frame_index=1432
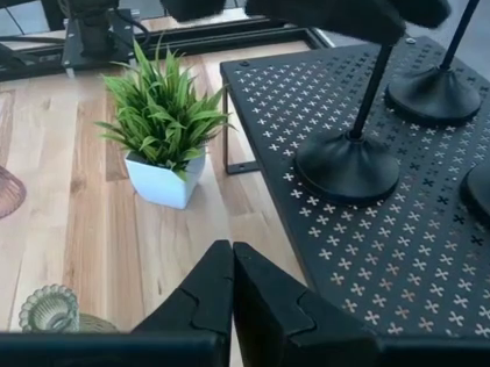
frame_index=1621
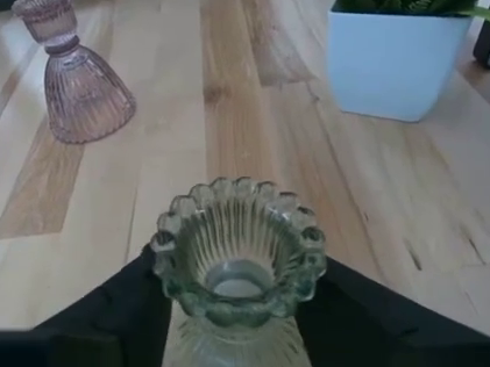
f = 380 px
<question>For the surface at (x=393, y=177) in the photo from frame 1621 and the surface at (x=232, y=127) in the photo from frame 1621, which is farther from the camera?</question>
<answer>the surface at (x=232, y=127) in the photo from frame 1621</answer>
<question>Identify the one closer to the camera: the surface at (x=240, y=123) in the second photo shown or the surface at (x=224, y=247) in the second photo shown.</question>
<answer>the surface at (x=224, y=247) in the second photo shown</answer>
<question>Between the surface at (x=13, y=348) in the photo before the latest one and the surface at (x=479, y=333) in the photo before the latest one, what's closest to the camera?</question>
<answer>the surface at (x=13, y=348) in the photo before the latest one</answer>
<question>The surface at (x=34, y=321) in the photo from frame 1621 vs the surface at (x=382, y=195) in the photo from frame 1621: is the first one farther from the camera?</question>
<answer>no</answer>
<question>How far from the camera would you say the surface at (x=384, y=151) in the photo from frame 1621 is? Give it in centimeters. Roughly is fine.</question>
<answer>22 centimetres</answer>
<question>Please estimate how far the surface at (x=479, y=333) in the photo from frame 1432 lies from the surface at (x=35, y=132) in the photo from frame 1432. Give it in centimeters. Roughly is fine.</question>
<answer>51 centimetres</answer>
